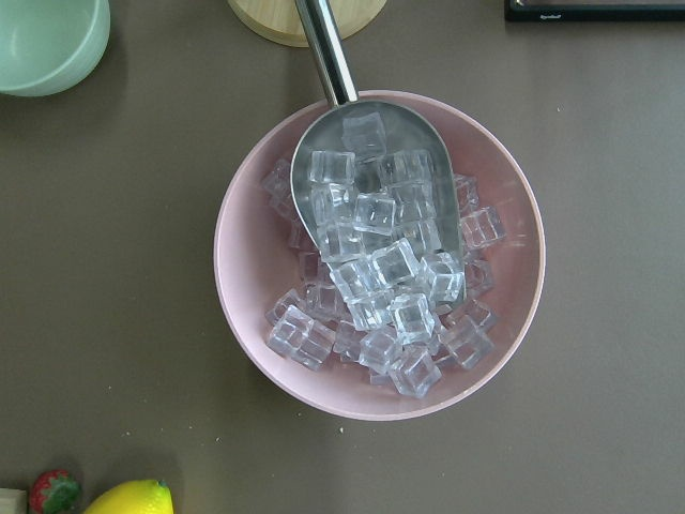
### Camera-to-spot at 149,406 range? (Unit: cm) Round it. Return JSON.
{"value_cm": 40}

### How far is the spot at 157,92 away from the spot at 537,410? (Unit: cm) Round it. Return JSON.
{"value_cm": 40}

### Please estimate how far the spot at 547,365 lies from the spot at 91,386. (Unit: cm) Round it. Return JSON.
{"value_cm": 36}

### Can you measure the spot at 563,116 to the spot at 244,354? (Unit: cm) Round it. Return JSON.
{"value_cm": 32}

### Is it more than 26 cm from the camera to the spot at 537,410? Return JSON.
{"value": true}

### Say the depth of the spot at 244,354. (Unit: cm) Round it. Return JSON.
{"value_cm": 40}

